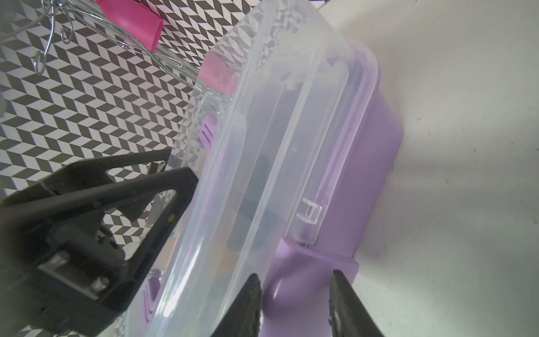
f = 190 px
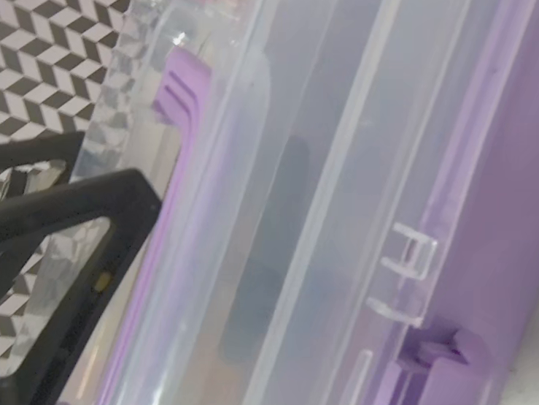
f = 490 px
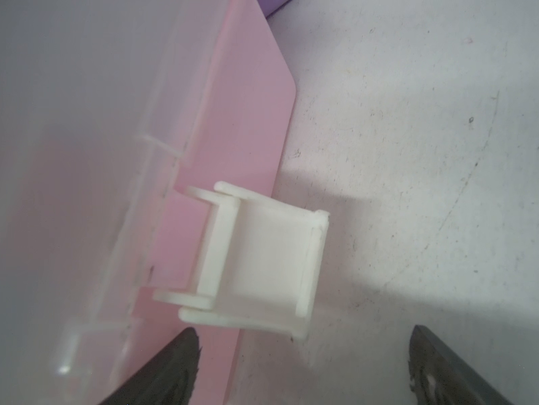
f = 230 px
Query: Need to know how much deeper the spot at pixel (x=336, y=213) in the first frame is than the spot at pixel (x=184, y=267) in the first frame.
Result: 3.0 centimeters
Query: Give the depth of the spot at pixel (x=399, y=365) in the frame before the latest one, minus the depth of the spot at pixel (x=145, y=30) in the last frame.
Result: 5.4 centimeters
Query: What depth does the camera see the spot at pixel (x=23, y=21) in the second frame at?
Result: 66.0 centimeters
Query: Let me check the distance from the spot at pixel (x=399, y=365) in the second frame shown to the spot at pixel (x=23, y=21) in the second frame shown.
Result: 69.5 centimeters
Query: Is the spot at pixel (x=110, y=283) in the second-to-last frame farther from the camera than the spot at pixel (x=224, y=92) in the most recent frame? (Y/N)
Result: Y
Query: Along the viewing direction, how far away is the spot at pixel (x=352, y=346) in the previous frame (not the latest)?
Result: 12.0 centimeters
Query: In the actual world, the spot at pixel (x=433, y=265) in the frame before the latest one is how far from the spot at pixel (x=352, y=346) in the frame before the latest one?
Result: 2.8 centimeters
